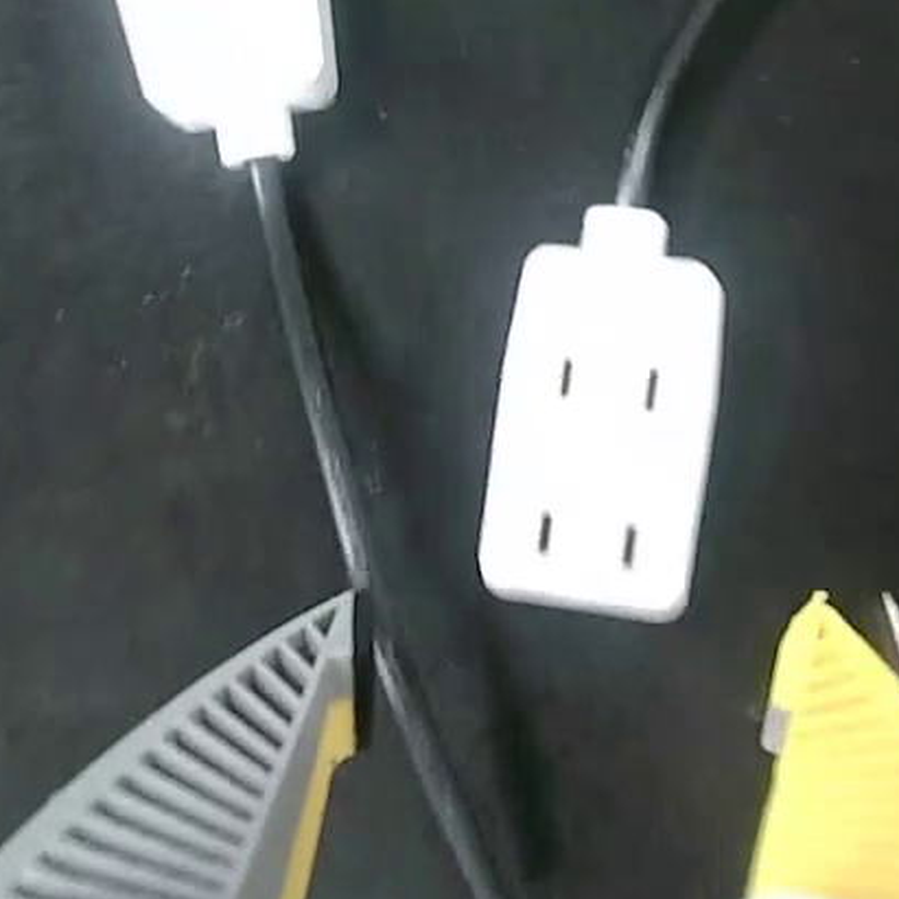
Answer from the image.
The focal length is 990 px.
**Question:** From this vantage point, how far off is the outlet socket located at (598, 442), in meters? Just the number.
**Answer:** 0.131

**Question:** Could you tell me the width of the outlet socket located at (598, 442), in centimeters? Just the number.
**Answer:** 2.8

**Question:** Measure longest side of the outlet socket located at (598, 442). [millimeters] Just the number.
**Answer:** 55

